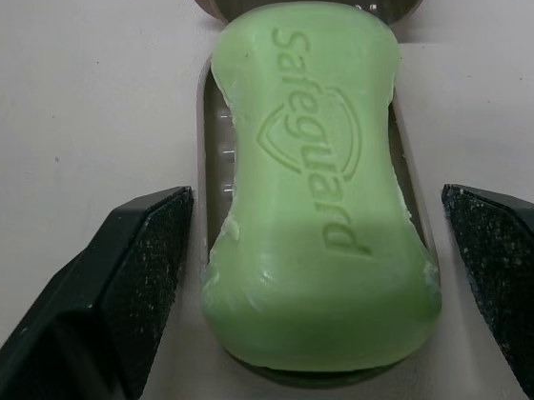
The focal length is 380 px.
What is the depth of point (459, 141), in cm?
12.4
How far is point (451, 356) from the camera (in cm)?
9.3
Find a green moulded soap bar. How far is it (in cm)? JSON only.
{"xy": [320, 182], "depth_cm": 8.0}
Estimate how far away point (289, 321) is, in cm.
6.9
